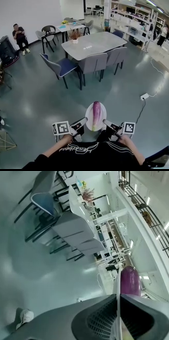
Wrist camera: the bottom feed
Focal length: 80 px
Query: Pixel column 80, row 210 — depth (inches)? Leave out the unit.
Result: 45.4
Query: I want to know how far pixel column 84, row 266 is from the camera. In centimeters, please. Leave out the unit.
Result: 260.4
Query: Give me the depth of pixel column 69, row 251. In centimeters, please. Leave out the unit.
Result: 214.0
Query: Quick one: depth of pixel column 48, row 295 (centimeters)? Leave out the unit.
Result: 109.2
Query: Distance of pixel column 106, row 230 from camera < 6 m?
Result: yes
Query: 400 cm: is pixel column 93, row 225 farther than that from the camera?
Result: no
